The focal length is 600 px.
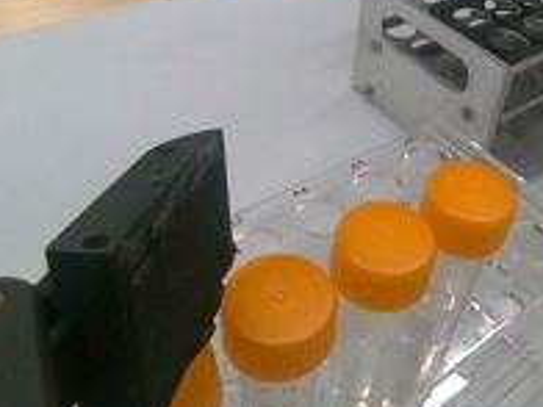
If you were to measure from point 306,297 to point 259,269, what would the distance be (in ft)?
0.033

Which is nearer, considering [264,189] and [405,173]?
[405,173]

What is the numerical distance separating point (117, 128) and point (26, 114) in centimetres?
4.9

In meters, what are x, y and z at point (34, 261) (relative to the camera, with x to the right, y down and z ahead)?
(-0.095, 0.023, 0.272)

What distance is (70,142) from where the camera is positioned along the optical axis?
325 mm

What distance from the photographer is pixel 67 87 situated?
14.08 inches

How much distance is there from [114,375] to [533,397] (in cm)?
19.8

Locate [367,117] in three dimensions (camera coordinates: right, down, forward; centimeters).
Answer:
(5.6, -5.0, 34.2)

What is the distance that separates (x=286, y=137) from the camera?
1.078ft

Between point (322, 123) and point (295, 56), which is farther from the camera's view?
point (295, 56)

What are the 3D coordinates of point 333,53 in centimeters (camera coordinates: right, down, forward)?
(4.1, -9.8, 38.8)

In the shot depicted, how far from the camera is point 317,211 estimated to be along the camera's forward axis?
19.5cm

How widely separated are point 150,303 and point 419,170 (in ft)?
0.502

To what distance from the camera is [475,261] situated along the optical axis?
5.13 inches

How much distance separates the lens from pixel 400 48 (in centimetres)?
30.8

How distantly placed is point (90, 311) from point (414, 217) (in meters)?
0.071

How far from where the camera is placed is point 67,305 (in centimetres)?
7.0

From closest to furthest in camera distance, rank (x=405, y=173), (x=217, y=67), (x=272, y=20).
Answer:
(x=405, y=173) → (x=217, y=67) → (x=272, y=20)

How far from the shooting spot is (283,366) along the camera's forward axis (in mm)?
106

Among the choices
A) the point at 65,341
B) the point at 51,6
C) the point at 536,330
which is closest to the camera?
the point at 65,341

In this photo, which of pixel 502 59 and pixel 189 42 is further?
pixel 189 42

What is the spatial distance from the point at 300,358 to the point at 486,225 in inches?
1.90

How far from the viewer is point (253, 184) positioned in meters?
0.304
